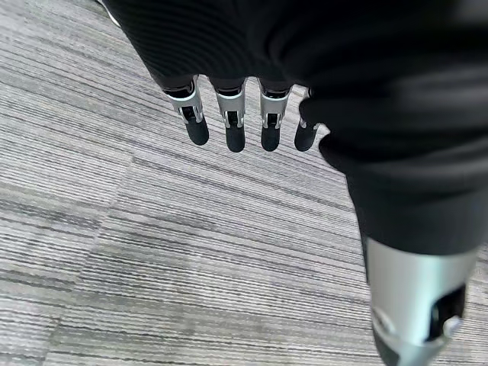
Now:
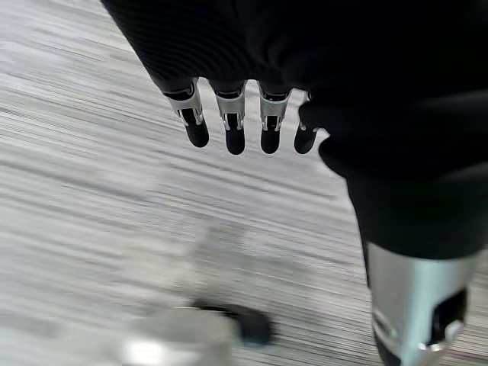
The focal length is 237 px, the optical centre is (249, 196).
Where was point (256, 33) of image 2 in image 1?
on the gripper
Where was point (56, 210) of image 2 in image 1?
out of view
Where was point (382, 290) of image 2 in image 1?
on the gripper
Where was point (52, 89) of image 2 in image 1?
out of view
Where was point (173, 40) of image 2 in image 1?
on the gripper
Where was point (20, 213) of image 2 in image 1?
out of view
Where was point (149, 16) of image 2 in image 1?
on the gripper
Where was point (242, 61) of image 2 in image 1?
on the gripper
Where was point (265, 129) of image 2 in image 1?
on the gripper
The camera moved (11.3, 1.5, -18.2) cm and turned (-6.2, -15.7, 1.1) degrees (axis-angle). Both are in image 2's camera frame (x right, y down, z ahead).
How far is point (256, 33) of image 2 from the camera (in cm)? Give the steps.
In image 1: it moves with the camera, so can't triangulate
Depth ≈ 4.7 cm
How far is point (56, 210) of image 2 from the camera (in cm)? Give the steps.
In image 1: out of view, so can't triangulate
Depth ≈ 44.3 cm
